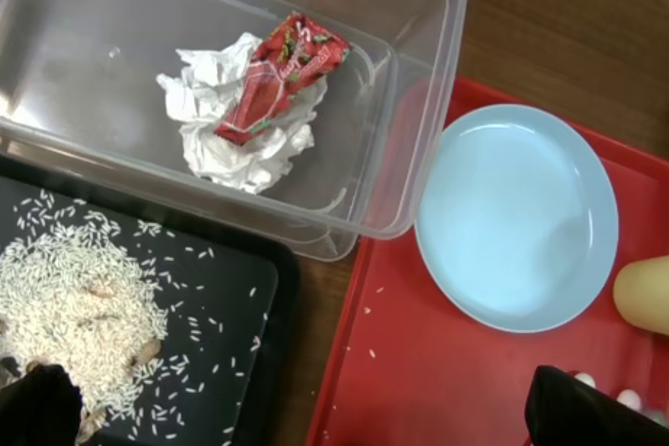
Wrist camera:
> open gripper how much for the red wrapper?
approx. 3.9 cm
> Depth reading at the red wrapper?
approx. 34.5 cm
